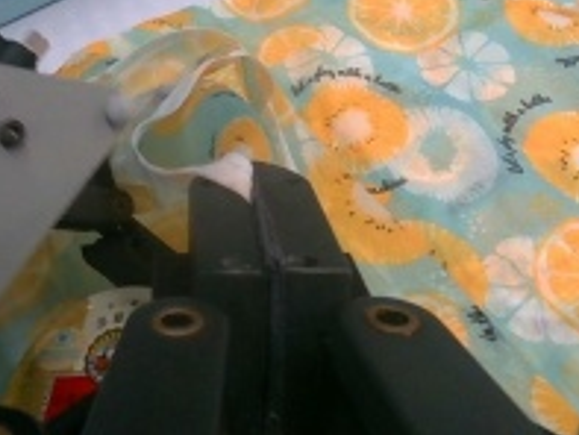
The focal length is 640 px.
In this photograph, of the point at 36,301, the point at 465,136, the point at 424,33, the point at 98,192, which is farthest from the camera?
the point at 424,33

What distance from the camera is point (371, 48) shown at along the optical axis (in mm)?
305

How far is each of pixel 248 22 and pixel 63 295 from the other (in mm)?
164

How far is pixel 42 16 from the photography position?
1.016 feet

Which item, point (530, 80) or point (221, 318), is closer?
point (221, 318)

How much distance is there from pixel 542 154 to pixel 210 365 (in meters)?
0.243

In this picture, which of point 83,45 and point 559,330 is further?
point 83,45

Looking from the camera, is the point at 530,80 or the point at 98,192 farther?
the point at 530,80

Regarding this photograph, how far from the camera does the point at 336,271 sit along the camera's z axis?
83 mm

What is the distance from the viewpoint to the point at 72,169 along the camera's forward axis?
118 mm

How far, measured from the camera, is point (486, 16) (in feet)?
1.041

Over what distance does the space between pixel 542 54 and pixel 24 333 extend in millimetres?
253

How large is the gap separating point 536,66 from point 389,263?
0.124 metres

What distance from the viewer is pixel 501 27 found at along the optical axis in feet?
1.028

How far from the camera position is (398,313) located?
0.078 m

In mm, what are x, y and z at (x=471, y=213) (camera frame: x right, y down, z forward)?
(69, -2, 264)

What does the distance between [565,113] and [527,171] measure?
0.037 metres

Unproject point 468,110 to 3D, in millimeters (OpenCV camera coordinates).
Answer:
(76, -47, 289)

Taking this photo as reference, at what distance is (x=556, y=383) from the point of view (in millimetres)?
232

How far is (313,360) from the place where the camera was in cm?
8.3

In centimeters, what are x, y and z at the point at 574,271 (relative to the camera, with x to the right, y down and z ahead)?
(10.2, 1.9, 25.4)

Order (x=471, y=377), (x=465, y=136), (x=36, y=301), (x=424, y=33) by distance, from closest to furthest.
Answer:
(x=471, y=377)
(x=36, y=301)
(x=465, y=136)
(x=424, y=33)
